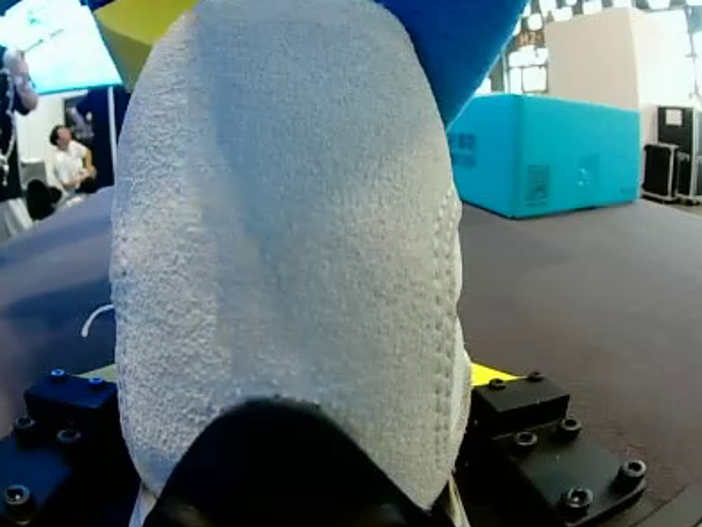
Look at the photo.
How far off is the spot at (464, 259) from the spot at (547, 151), in cm? No need to be exact. Just the number. -> 21
From the camera, how far is the spot at (480, 260), in cm? No need to be exact. Just the number. -> 30
i need the depth for the spot at (618, 153)
(Unit: cm) No need to be exact. Just the number. -> 43
please estimate depth for the spot at (547, 151)
(Unit: cm) No need to be exact. Just the number. -> 39
depth check: the spot at (464, 259) vs the spot at (606, 178), which is farther -> spot at (606, 178)
The spot at (43, 2) — depth, in cm? No need to be exact. Just the number. -> 101
